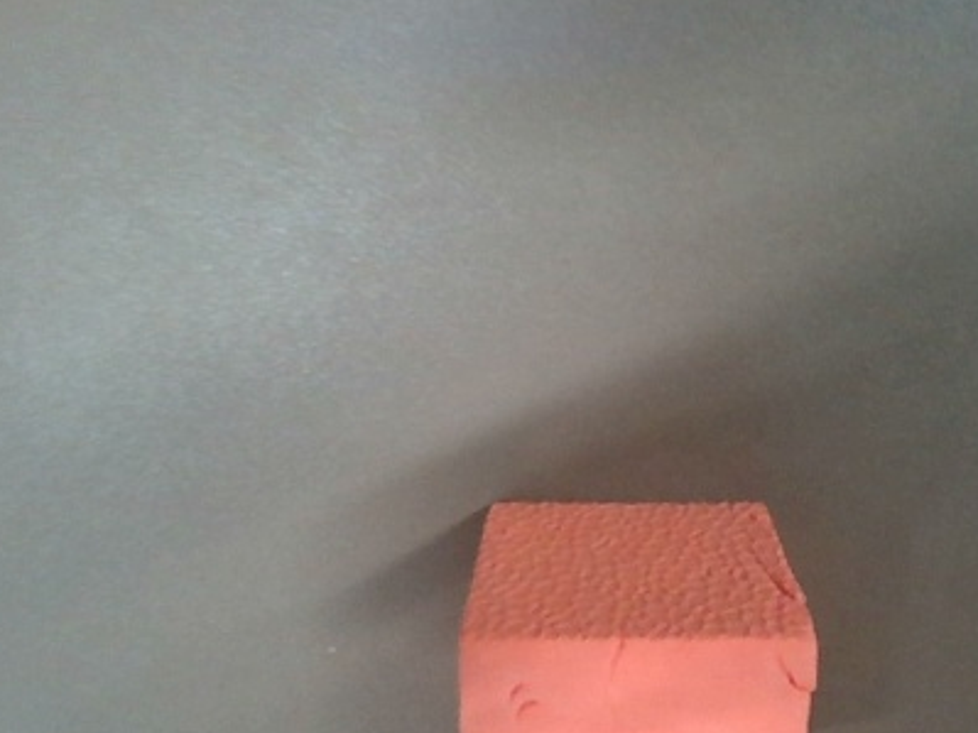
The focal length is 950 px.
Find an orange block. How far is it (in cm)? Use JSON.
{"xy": [638, 638], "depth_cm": 15.5}
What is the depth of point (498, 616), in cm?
16.2
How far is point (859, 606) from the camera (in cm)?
21.7
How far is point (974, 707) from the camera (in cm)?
22.6
